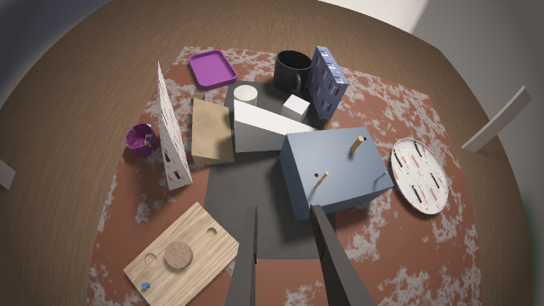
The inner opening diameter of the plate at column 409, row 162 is 21.4 centimeters.
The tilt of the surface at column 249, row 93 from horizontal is 0°.
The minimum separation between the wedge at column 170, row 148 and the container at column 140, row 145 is 0.6 centimeters.
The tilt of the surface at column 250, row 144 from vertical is 0°.
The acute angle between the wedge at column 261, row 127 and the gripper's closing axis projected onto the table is 7°.
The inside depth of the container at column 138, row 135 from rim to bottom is 3.3 centimeters.
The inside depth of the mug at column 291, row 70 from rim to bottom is 7.8 centimeters.
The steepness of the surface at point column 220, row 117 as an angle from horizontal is 29°.
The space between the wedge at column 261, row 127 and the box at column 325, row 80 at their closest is 3.3 centimeters.
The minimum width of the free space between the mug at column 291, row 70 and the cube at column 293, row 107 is 1.6 centimeters.
